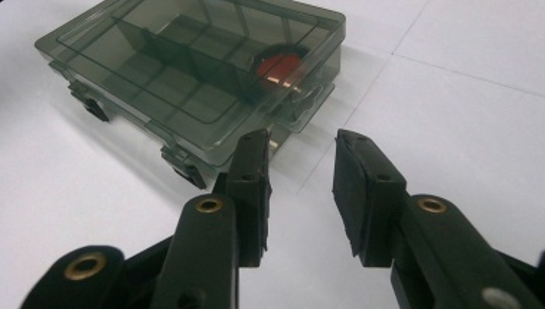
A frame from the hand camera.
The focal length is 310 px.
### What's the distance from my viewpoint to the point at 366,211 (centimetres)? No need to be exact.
~8 centimetres.

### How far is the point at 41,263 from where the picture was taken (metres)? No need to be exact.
~0.21 metres.

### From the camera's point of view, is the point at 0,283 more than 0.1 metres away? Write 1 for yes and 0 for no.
1

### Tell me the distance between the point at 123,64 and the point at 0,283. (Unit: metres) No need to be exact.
~0.20 metres.

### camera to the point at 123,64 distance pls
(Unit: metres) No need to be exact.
~0.30 metres.

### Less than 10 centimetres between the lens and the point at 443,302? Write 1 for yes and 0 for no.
1

